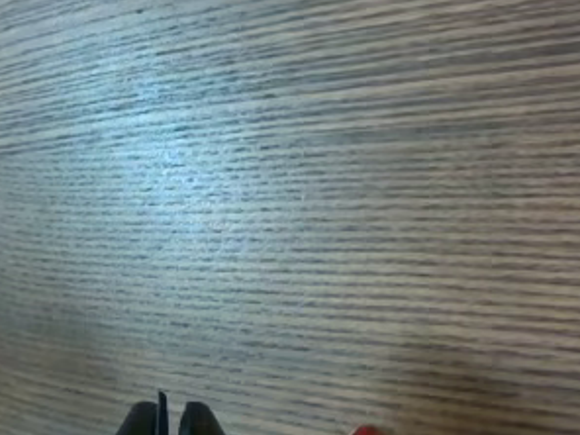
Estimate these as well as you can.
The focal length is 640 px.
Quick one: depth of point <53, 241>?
It's about 16.4 centimetres away.
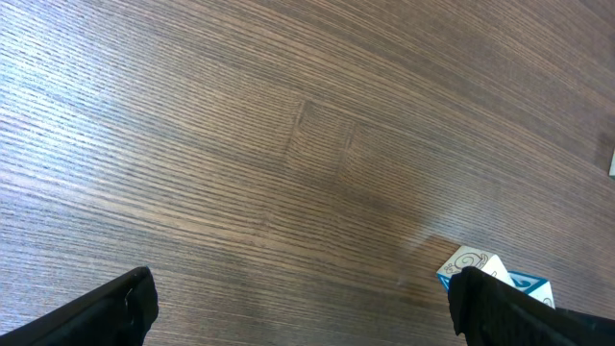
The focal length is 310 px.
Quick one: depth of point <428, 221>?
It's about 22.0 centimetres away.
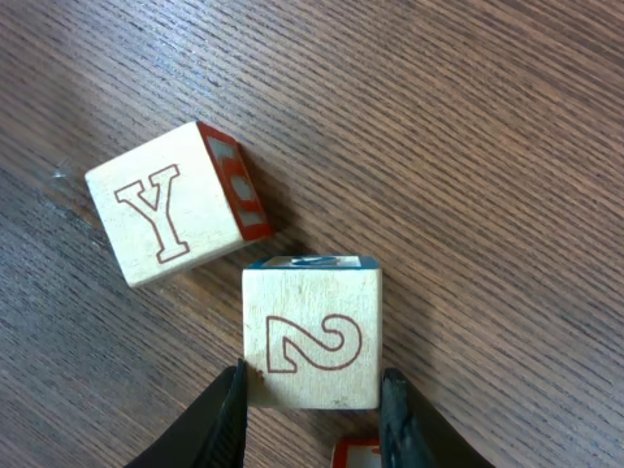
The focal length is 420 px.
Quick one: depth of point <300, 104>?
It's about 11.9 centimetres away.
